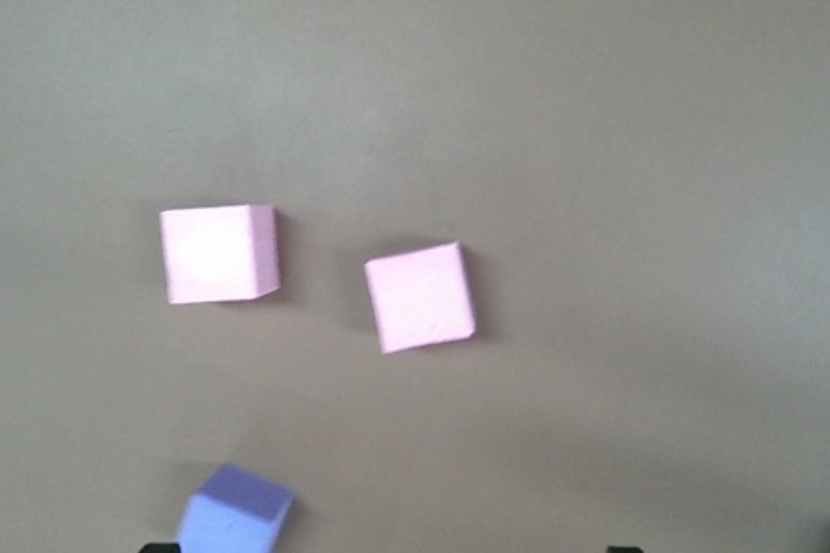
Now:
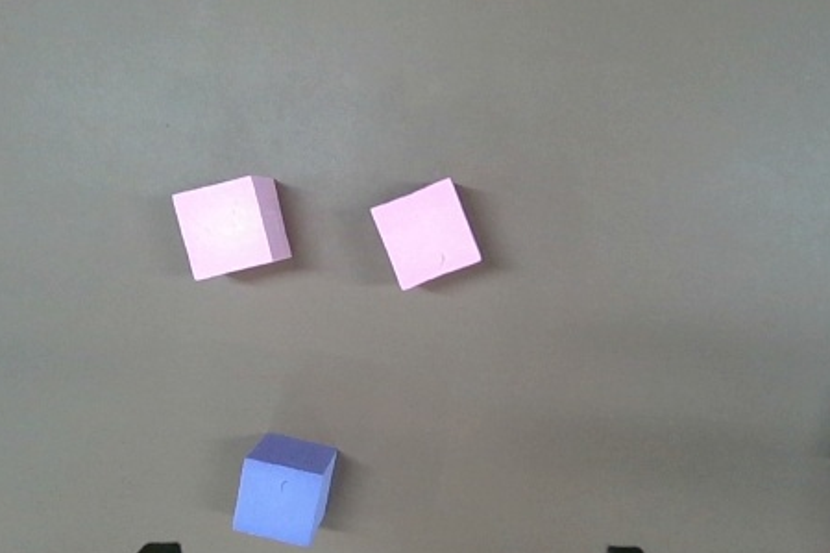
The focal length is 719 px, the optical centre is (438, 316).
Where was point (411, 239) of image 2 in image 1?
[404, 300]
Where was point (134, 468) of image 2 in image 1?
[79, 476]
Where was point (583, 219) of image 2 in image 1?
[586, 303]
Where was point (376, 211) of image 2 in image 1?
[373, 266]
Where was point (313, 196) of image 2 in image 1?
[312, 231]
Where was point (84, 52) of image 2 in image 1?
[96, 40]
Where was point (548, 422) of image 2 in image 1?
[514, 502]
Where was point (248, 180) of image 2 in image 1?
[245, 209]
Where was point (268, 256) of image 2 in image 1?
[254, 290]
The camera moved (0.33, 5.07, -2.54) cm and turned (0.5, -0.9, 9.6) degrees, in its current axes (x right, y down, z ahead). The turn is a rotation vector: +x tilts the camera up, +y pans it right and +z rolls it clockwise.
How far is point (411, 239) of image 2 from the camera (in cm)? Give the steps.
Same point in image 1: (404, 300)
Lens distortion: small
With the camera's turn undone = (404, 300) rotated by (-0.5, 0.9, -9.6) degrees = (414, 311)
Shift in y = 311 - 239 = 72 px
Pixels from centre = 311 - 316 = -5 px
Depth = (focal length × move down - pixels from centre × move ahead) / shift = (719 × 5.07 - (-5) × (-2.54)) / 72 = (3645.33 - 12.7) / 72 = 3632.63 / 72 = 50.5 cm
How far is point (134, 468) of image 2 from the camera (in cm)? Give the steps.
Same point in image 1: (79, 476)
Lens distortion: small
With the camera's turn undone = (79, 476) rotated by (-0.5, 0.9, -9.6) degrees = (124, 538)
Shift in y = 538 - 468 = 70 px
Pixels from centre = 538 - 316 = 222 px
Depth = (focal length × move down - pixels from centre × move ahead) / shift = (719 × 5.07 - 222 × (-2.54)) / 70 = (3645.33 - (-563.88)) / 70 = 4209.21 / 70 = 60.1 cm
